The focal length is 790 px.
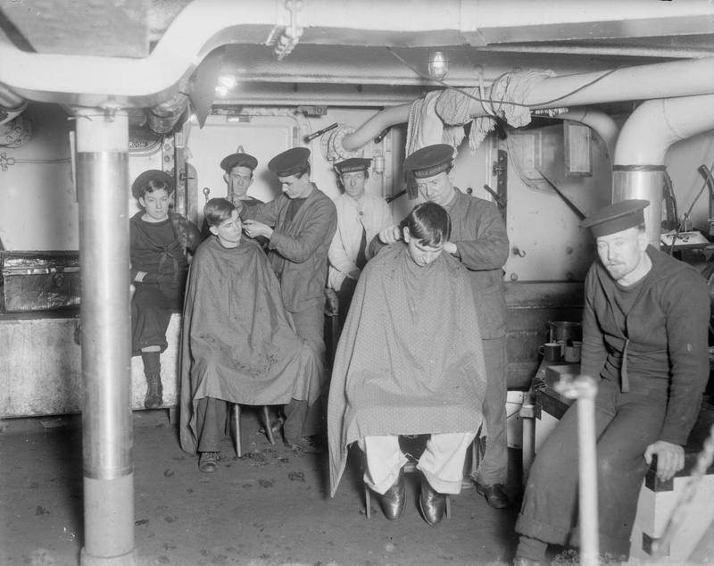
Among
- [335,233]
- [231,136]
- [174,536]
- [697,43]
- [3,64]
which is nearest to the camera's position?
[3,64]

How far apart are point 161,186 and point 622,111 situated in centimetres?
337

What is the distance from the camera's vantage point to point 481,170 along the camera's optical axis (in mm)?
6484

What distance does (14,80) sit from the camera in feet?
8.45

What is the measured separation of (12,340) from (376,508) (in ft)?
8.56

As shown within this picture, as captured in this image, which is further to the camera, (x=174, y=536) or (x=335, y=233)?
(x=335, y=233)

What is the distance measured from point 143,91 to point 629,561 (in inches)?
91.4

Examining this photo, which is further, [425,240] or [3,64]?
[425,240]

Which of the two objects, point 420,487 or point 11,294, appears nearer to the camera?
point 420,487

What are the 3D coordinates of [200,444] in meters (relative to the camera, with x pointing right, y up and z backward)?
(-0.85, -0.88, -4.31)

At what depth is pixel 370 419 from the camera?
11.2ft

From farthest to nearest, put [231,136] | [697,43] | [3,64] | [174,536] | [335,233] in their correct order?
[231,136]
[335,233]
[697,43]
[174,536]
[3,64]

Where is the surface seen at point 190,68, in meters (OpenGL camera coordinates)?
(-0.56, 0.72, -2.64)

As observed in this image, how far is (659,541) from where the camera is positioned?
8.96ft

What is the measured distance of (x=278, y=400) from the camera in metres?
4.45

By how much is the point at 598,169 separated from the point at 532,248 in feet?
2.74

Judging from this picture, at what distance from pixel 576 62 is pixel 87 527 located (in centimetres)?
371

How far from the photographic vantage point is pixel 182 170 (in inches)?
230

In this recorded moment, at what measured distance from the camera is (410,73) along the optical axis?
475 centimetres

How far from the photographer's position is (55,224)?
575cm

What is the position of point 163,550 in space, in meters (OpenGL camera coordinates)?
(-0.81, -1.12, -3.31)

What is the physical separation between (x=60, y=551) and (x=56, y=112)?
3.50m

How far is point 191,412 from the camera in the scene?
4.41 m
